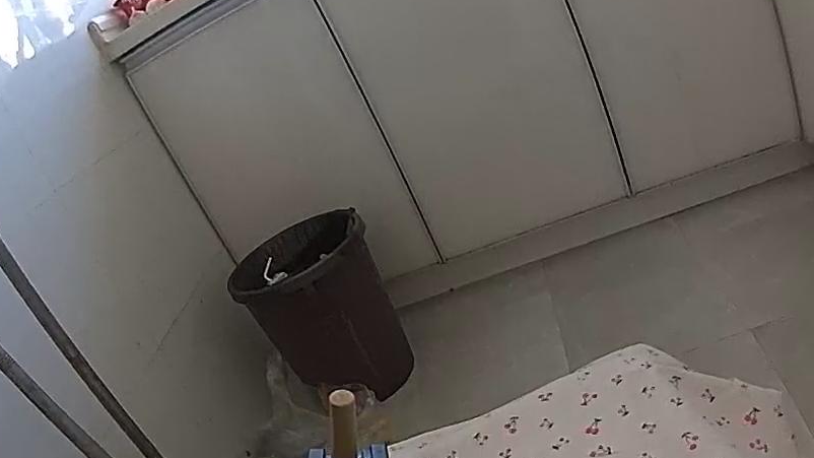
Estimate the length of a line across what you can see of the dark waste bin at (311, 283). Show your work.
Physical size ≈ 21.4 cm
Edges: (268, 338), (386, 293)
Size in the image = √((386 − 268)² + (338 − 293)²) = 126 px
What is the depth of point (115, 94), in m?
1.073
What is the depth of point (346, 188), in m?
1.186
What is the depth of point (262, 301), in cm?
101.0
